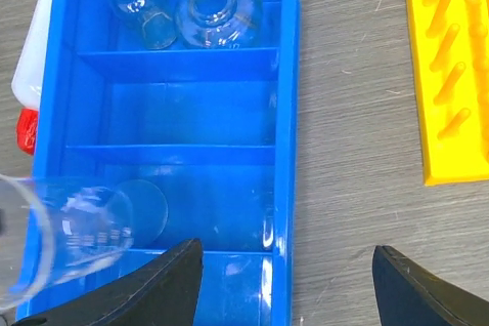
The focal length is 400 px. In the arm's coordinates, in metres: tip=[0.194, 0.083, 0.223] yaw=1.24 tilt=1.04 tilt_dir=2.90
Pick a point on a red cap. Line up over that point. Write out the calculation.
Red cap: pixel (27, 126)
Going straight down, the gripper lands at: (321, 266)
Offset right in the picture ≈ -0.261 m
Offset up in the picture ≈ 0.120 m
Picture right, in the arm's axes = (cos(yaw), sin(yaw)) = (cos(1.24), sin(1.24)) = (0.325, 0.946)
Picture up, in the arm's axes = (-sin(yaw), cos(yaw)) = (-0.946, 0.325)
Move = offset right × picture right + offset up × picture up = -0.261 × (0.325, 0.946) + 0.120 × (-0.946, 0.325) = (-0.198, -0.208) m
New position = tip + move = (0.194, 0.083) + (-0.198, -0.208) = (-0.004, -0.125) m
Length of the move = √((-0.198)² + (-0.208)²) = 0.287 m
Lined up before the move (within 0.02 m)? 0.287 ≥ 0.02, so no
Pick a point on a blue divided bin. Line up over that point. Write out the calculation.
Blue divided bin: pixel (199, 122)
Going straight down, the gripper lands at: (321, 266)
Offset right in the picture ≈ -0.115 m
Offset up in the picture ≈ 0.134 m
Picture right, in the arm's axes = (cos(yaw), sin(yaw)) = (cos(1.24), sin(1.24)) = (0.325, 0.946)
Picture up, in the arm's axes = (-sin(yaw), cos(yaw)) = (-0.946, 0.325)
Move = offset right × picture right + offset up × picture up = -0.115 × (0.325, 0.946) + 0.134 × (-0.946, 0.325) = (-0.164, -0.065) m
New position = tip + move = (0.194, 0.083) + (-0.164, -0.065) = (0.030, 0.018) m
Length of the move = √((-0.164)² + (-0.065)²) = 0.176 m
Lined up before the move (within 0.02 m)? 0.176 ≥ 0.02, so no
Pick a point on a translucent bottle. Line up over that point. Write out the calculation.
Translucent bottle: pixel (220, 11)
Going straight down, the gripper lands at: (321, 266)
Offset right in the picture ≈ -0.077 m
Offset up in the picture ≈ 0.203 m
Picture right, in the arm's axes = (cos(yaw), sin(yaw)) = (cos(1.24), sin(1.24)) = (0.325, 0.946)
Picture up, in the arm's axes = (-sin(yaw), cos(yaw)) = (-0.946, 0.325)
Move = offset right × picture right + offset up × picture up = -0.077 × (0.325, 0.946) + 0.203 × (-0.946, 0.325) = (-0.217, -0.007) m
New position = tip + move = (0.194, 0.083) + (-0.217, -0.007) = (-0.023, 0.076) m
Length of the move = √((-0.217)² + (-0.007)²) = 0.217 m
Lined up before the move (within 0.02 m)? 0.217 ≥ 0.02, so no
